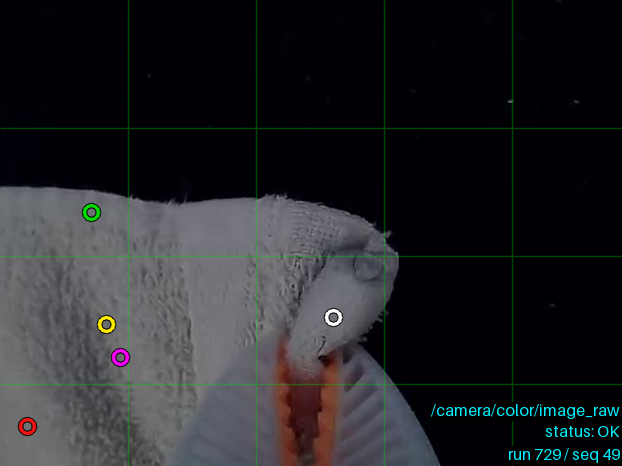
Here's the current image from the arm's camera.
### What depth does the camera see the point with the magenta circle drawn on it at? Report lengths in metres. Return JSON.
{"estimate_m": 0.156}

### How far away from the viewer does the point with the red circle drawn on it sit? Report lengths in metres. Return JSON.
{"estimate_m": 0.168}

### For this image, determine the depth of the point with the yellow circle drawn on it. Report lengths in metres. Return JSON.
{"estimate_m": 0.157}

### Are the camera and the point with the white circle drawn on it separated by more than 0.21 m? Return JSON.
{"estimate": false}

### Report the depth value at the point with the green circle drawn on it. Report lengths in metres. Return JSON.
{"estimate_m": 0.159}

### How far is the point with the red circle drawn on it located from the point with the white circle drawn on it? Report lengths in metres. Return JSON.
{"estimate_m": 0.095}

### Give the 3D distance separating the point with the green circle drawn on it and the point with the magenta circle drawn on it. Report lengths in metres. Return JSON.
{"estimate_m": 0.034}

